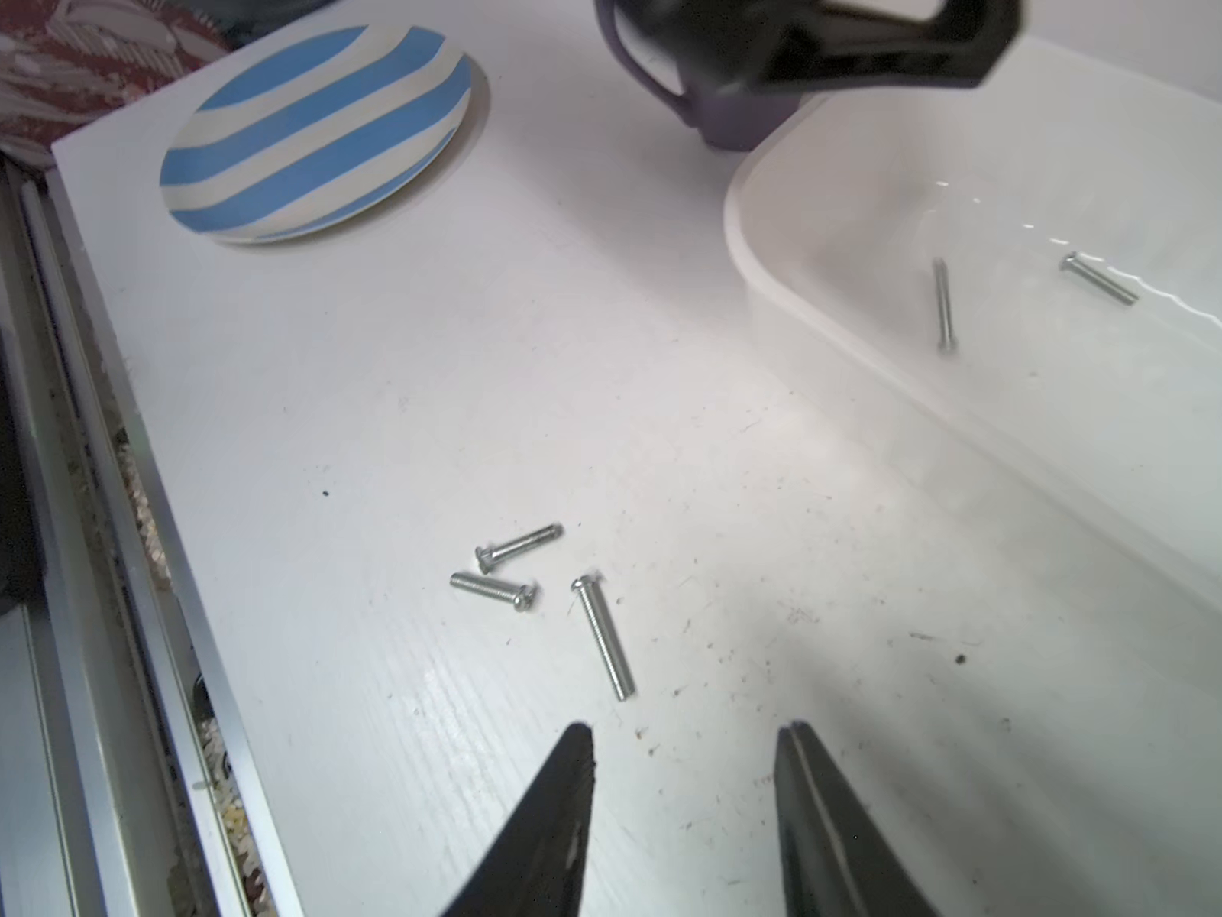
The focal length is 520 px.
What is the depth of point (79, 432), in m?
0.26
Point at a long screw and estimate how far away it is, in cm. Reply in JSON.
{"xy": [584, 584], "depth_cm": 19.2}
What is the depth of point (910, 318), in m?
0.23
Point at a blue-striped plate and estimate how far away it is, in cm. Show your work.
Location: (330, 122)
Edge pixels: (167, 207), (465, 58)
Apparent size = √((465 - 167)² + (207 - 58)²) = 333 px
Real size ≈ 20.2 cm
Distance from the camera = focal length × real size / apparent size = 520 × 20.2 / 333 = 31.5 cm
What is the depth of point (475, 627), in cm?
19.6
